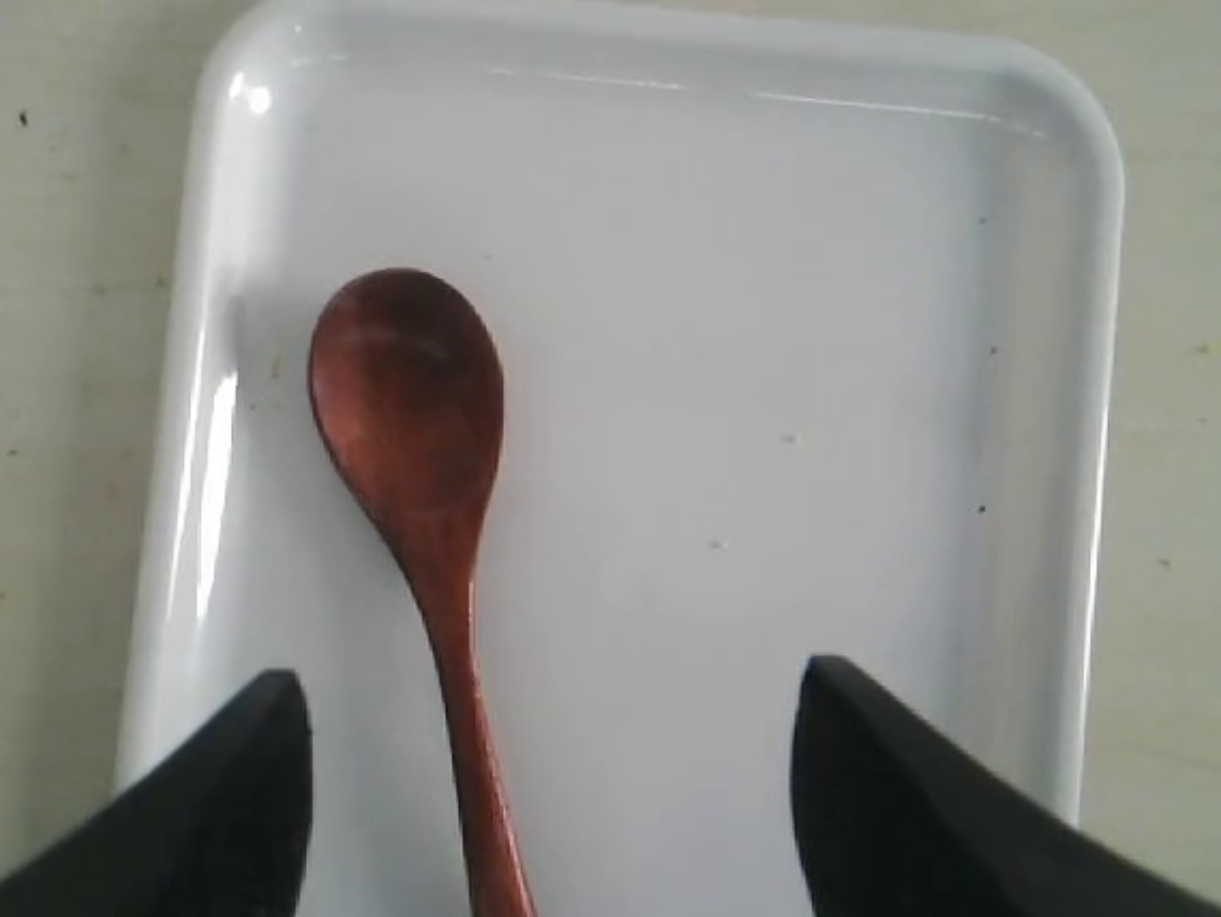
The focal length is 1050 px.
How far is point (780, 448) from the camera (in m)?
0.242
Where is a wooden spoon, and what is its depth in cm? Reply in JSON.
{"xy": [408, 384], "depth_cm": 22.8}
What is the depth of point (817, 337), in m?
0.244
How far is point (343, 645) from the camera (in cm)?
23.6
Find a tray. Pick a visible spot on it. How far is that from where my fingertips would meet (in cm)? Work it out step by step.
Where the fingertips would meet: pixel (549, 750), depth ≈ 12.0 cm
Tray: pixel (787, 268), depth ≈ 24.5 cm
Ahead = object depth - fingertip depth = 24.5 - 12.0 = 12.5 cm
Right of the fingertips ≈ 5.4 cm
Down from the fingertips ≈ -7.8 cm
Straight-line distance = √(ahead² + right² + down²) = √(12.5² + 5.4² + (-7.8)²) = 15.7 cm
